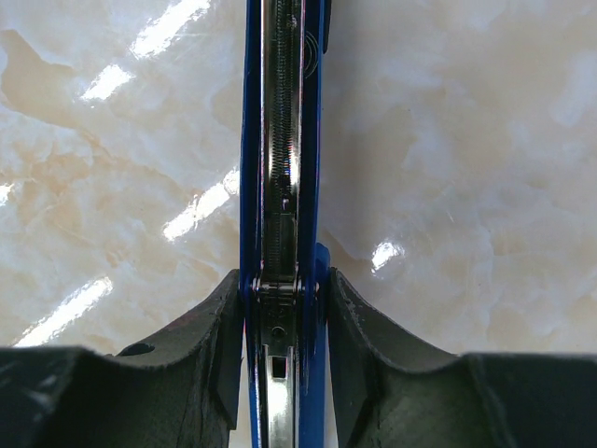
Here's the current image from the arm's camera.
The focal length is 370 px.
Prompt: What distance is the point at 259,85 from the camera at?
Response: 10.8 centimeters

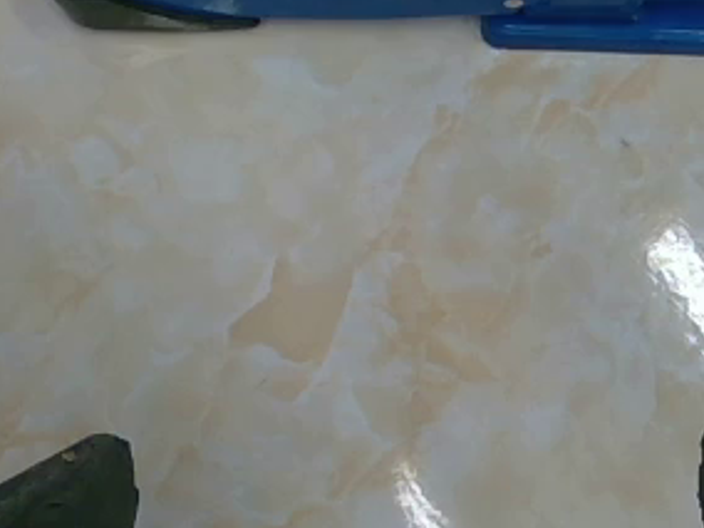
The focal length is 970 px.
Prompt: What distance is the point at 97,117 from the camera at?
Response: 31.4 centimeters

